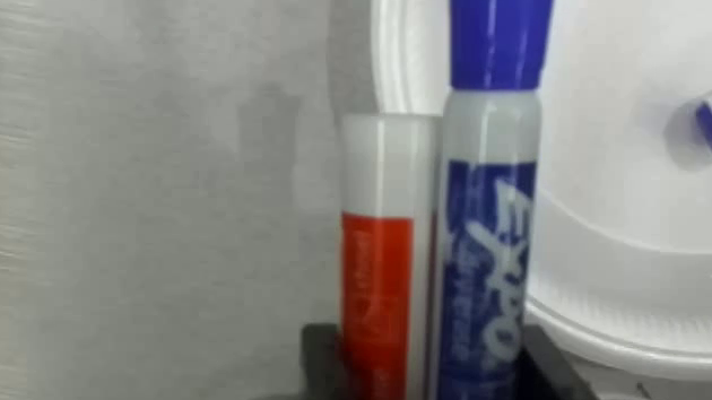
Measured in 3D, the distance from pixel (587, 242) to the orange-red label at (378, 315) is 15.1 cm.
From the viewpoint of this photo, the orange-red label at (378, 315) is 15.1 cm away.
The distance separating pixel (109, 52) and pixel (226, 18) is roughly 4.0 cm.
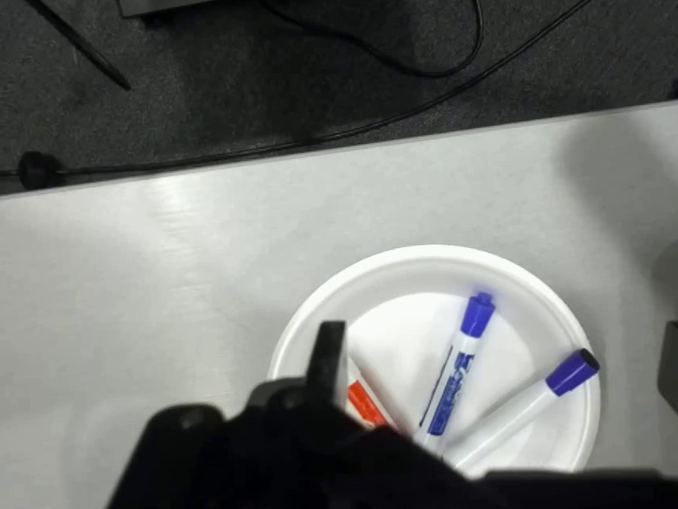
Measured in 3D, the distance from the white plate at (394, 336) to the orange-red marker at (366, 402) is 4.8 cm.
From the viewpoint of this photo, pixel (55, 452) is 44.7 cm away.
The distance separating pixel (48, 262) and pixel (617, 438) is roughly 41.7 cm.
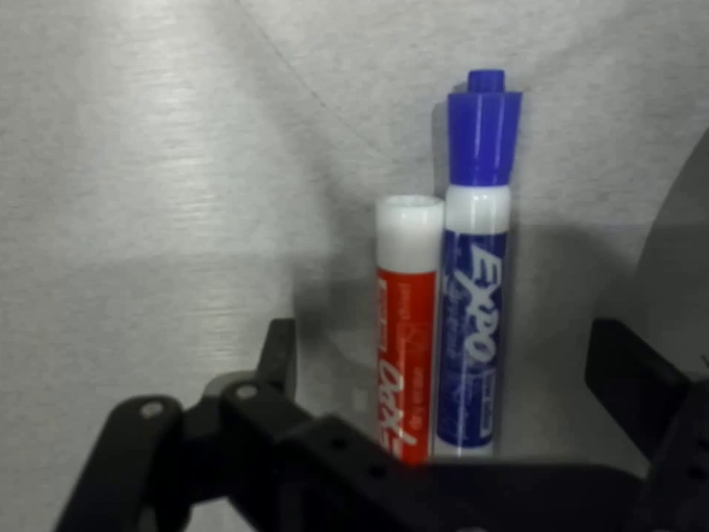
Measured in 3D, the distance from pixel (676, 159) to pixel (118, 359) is 17.7 cm.
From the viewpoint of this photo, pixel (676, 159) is 14.8 cm away.
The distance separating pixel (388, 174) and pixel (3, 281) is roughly 12.8 cm.
